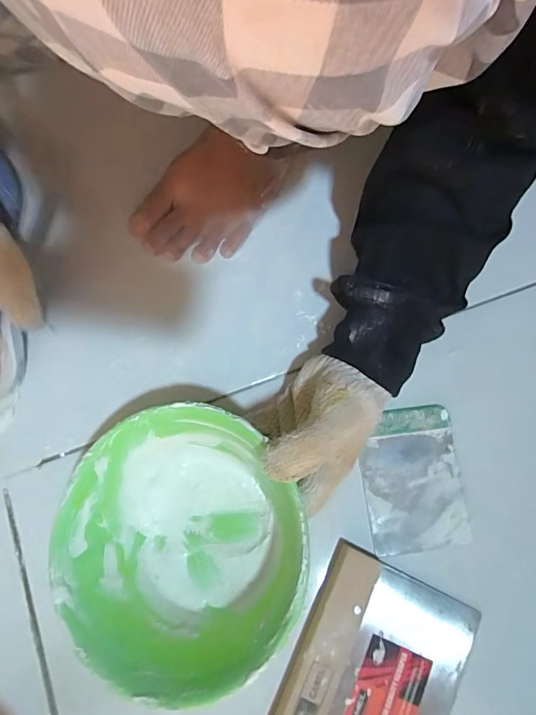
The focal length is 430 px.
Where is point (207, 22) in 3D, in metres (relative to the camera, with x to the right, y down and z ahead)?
(-0.012, -0.066, 0.086)

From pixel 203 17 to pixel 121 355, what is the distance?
12.61 inches

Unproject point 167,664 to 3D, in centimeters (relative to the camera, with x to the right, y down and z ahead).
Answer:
(-6.1, 18.6, 26.2)

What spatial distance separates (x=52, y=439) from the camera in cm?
35.4

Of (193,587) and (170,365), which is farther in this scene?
(170,365)

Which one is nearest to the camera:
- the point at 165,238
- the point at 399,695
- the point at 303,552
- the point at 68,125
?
the point at 303,552

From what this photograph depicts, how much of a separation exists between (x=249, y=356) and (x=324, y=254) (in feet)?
0.386

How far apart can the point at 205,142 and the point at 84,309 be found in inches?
6.98

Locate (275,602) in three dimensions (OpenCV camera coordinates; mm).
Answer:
(4, 145, 256)

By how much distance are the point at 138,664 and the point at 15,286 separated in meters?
0.259

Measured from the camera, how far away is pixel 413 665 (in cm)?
31.3

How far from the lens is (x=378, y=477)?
1.137ft

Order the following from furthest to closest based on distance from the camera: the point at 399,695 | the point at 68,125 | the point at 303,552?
1. the point at 68,125
2. the point at 399,695
3. the point at 303,552

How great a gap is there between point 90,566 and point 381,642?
214mm

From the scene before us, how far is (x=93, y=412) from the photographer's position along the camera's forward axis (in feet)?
1.184

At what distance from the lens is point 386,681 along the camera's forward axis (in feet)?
1.011

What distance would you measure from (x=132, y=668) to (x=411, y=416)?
261 millimetres

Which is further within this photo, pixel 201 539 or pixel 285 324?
pixel 285 324

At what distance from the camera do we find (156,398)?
0.365 metres

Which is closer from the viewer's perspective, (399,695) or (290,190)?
(399,695)

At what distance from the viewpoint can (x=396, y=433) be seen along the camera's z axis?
1.157ft

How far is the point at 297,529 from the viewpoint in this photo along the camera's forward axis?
251mm

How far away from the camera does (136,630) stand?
10.96 inches
